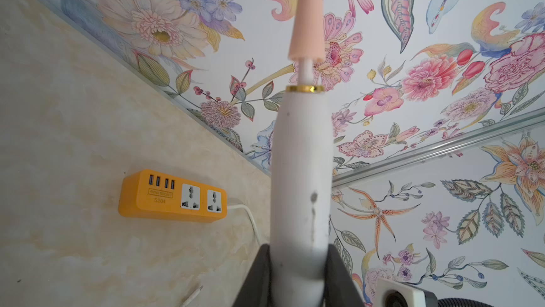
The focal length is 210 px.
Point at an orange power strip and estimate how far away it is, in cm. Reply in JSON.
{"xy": [158, 195], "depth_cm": 27.3}
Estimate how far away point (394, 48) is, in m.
0.405
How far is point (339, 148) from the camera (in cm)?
65.6
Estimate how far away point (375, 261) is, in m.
0.648
